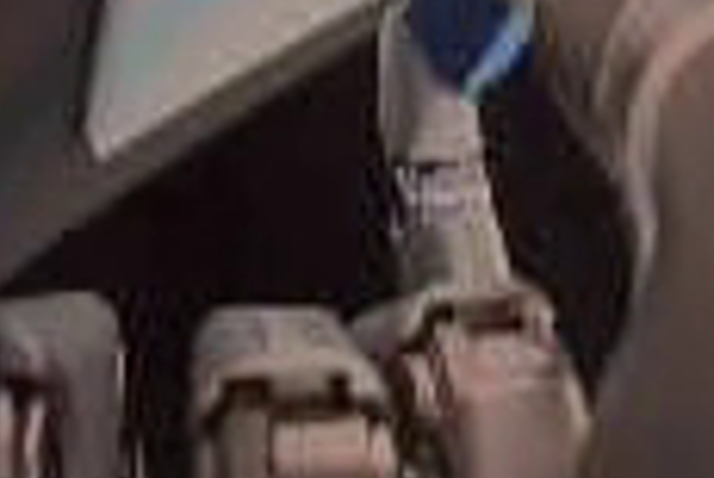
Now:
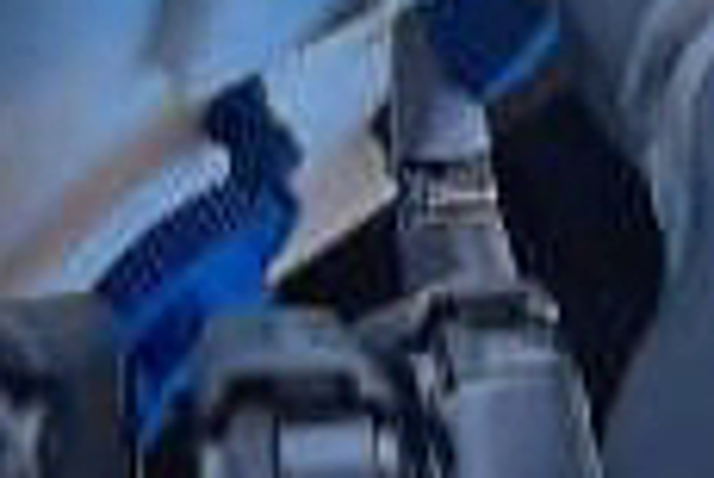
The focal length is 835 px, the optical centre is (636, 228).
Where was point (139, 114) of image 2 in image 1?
out of view
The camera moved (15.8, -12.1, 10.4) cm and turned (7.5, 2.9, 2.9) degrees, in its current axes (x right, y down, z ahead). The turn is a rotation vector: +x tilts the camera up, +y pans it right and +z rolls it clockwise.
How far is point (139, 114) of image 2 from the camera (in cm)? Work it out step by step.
Same point in image 1: out of view, so can't triangulate
Estimated depth ≈ 12.0 cm
